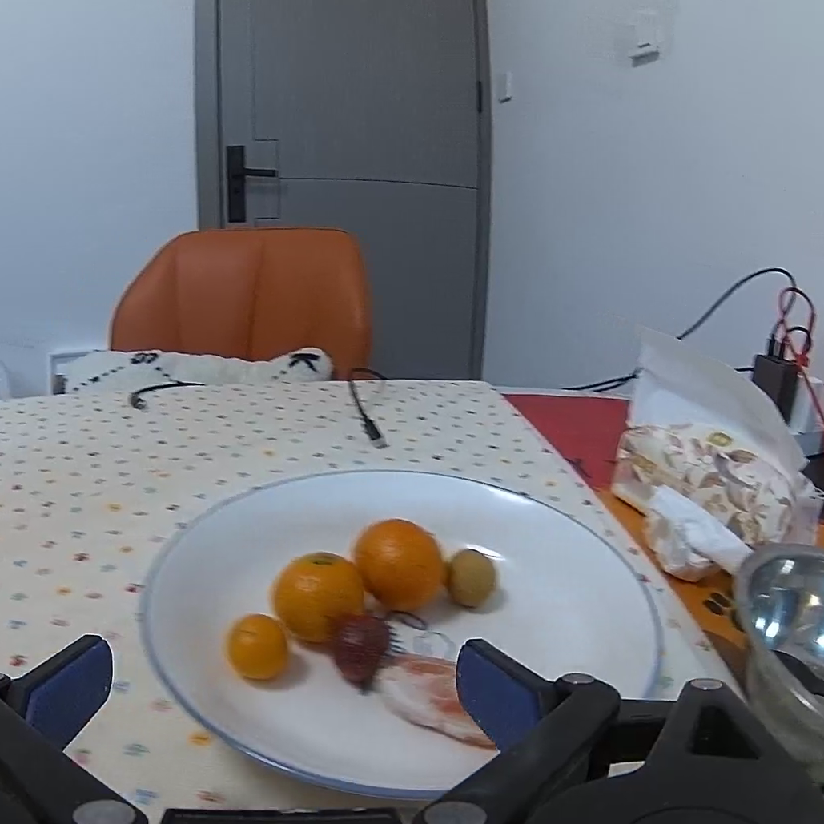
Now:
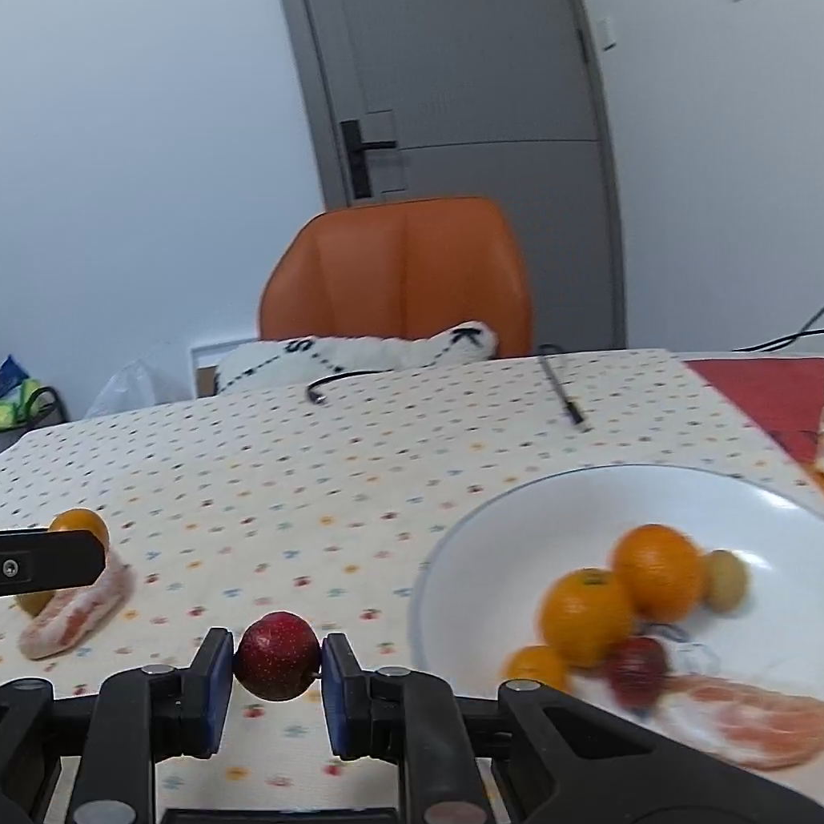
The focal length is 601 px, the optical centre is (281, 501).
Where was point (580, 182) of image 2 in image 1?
[453, 226]
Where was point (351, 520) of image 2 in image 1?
[136, 509]
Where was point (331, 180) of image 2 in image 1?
[209, 202]
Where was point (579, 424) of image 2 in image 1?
[375, 440]
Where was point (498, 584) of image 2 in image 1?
[245, 565]
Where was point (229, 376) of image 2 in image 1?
[75, 382]
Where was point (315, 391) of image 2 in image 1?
[138, 397]
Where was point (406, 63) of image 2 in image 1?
[301, 96]
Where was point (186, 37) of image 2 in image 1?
[97, 45]
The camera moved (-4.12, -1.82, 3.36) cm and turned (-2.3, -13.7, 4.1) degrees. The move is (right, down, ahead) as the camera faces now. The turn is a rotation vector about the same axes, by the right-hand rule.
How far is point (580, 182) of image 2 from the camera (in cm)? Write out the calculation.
Same point in image 1: (453, 226)
Lens distortion: too large to triangulate
Depth by eye ~ 142.3 cm
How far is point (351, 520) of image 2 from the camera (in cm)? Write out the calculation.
Same point in image 1: (136, 509)
Lens distortion: small
Corrected for the turn = (136, 509) rotated by (2.3, 13.7, -4.1) degrees = (282, 490)
Parallax in x = 282 - 351 = -69 px
Pixels from centre = 282 - 281 = 1 px
Depth = (focal length * move right - pixels from centre * move ahead) / parallax = (601 * (-4.12) - 1 * 3.36) / (-69) = (-2476.12 - 3.36) / (-69) = -2479.48 / (-69) = 35.9 cm
